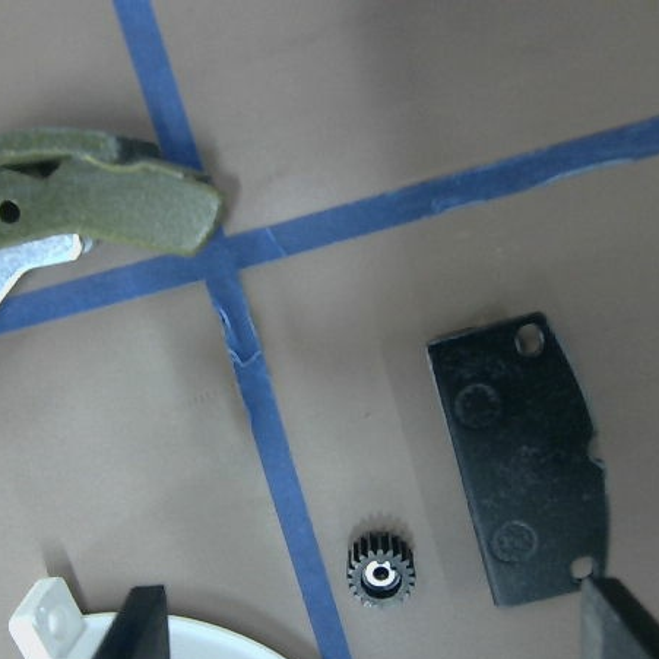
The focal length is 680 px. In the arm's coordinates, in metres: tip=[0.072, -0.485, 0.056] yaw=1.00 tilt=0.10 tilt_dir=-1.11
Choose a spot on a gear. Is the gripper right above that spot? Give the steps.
Gear: pixel (382, 573)
Where the gripper would land: (366, 495)
Error right in the image ≈ 0.004 m
Error up in the image ≈ -0.025 m
Image right, in the arm's axes = (cos(yaw), sin(yaw)) = (cos(1.00), sin(1.00)) = (0.540, 0.841)
Image up, in the arm's axes = (-sin(yaw), cos(yaw)) = (-0.841, 0.540)
Move = error right × image right + error up × image up = 0.004 × (0.540, 0.841) + (-0.025) × (-0.841, 0.540) = (0.023, -0.010) m
Goal = tip + move = (0.072, -0.485) + (0.023, -0.010) = (0.095, -0.495) m
Length of the move = √(0.023² + (-0.010)²) = 0.025 m
Lined up (within 0.02 m)? 0.025 ≥ 0.02, so no
